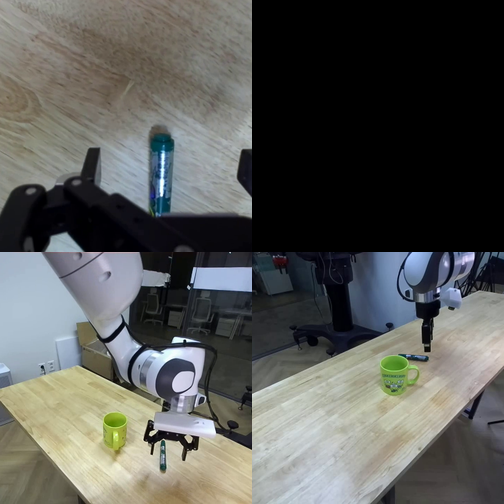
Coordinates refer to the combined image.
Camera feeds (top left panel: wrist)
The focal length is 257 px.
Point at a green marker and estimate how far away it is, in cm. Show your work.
Position in the image: (161, 175)
Edge pixels: (148, 174), (172, 175)
Span in the image = sqrt((172 - 148)^2 + (175 - 174)^2) = 24 px
Physical span ≈ 2.0 cm
Distance = focal length * physical span / span in the image = 257 * 2.0 / 24 = 21.4 cm
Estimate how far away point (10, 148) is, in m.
0.22
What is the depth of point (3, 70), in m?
0.21
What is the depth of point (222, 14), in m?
0.20
